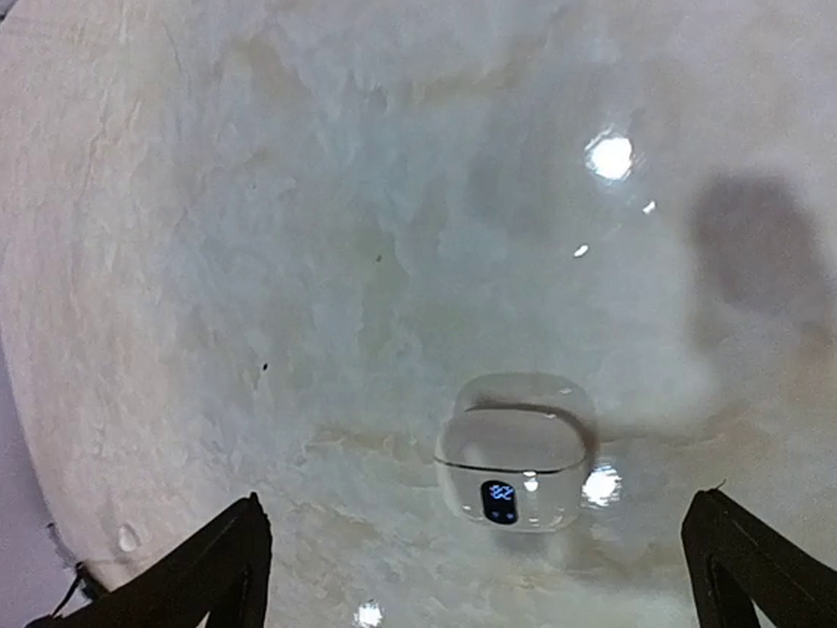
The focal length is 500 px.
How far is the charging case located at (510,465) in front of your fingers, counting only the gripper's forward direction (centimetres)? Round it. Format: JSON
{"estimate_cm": 5}
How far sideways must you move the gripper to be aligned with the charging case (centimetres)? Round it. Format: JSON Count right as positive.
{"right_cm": 1}
